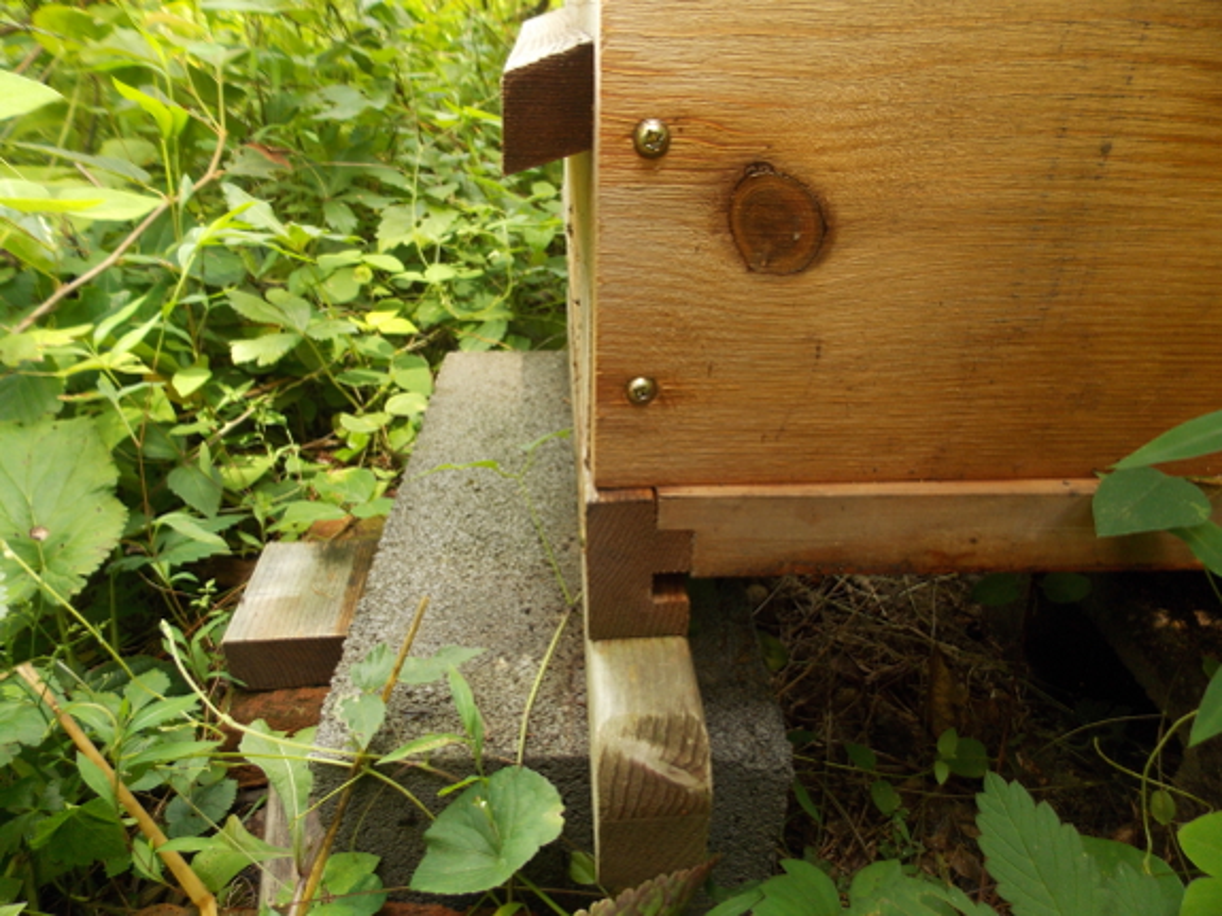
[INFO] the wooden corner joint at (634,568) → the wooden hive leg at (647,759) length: 0.057 metres
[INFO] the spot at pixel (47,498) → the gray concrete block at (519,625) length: 0.200 metres
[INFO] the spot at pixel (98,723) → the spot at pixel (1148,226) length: 0.361 metres
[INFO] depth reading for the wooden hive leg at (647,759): 0.283 metres
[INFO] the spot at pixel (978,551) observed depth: 0.303 metres
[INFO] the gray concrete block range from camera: 0.364 metres
